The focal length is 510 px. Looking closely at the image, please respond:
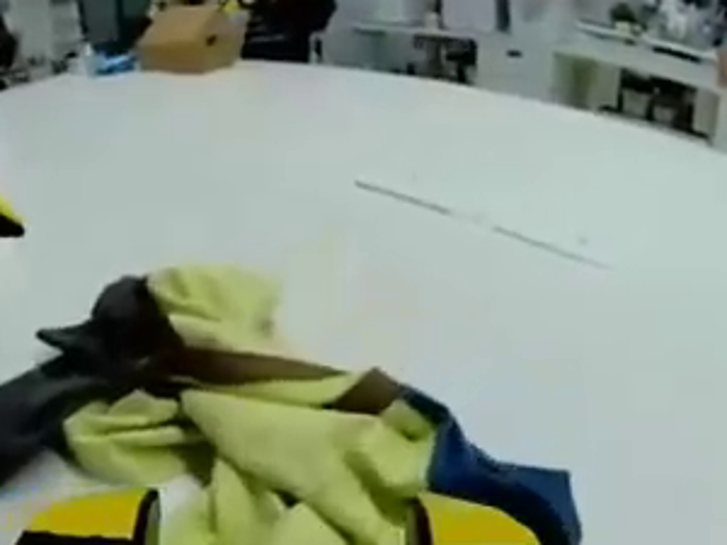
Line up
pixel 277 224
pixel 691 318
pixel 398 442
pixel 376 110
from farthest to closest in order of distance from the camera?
pixel 376 110 > pixel 277 224 > pixel 691 318 > pixel 398 442

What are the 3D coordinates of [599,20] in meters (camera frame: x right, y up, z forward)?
(2.529, 2.499, 4.434)

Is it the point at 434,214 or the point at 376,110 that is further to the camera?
the point at 376,110

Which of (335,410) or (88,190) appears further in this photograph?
(88,190)

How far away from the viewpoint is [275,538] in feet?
0.586

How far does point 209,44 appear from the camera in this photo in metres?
1.262

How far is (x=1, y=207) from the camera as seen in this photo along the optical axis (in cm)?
20.0

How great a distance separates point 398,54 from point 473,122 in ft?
7.937

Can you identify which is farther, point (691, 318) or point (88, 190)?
point (88, 190)

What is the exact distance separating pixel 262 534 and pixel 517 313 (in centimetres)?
24.6

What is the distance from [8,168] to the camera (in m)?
0.652

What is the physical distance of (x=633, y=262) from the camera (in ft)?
1.420

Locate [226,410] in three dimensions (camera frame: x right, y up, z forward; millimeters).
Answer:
(-62, -65, 228)

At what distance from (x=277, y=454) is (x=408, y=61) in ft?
10.476

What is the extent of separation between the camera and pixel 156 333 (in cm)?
26.4

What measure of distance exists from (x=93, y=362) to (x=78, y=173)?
0.458 m

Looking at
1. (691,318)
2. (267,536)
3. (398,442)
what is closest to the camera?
(267,536)

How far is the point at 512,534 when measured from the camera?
0.278 feet

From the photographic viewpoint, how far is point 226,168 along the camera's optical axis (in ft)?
2.004

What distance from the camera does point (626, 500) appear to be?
225 millimetres

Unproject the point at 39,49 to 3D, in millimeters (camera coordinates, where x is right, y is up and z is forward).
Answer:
(-3349, 2409, 4295)

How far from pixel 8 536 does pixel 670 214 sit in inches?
26.38

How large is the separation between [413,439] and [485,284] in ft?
0.667
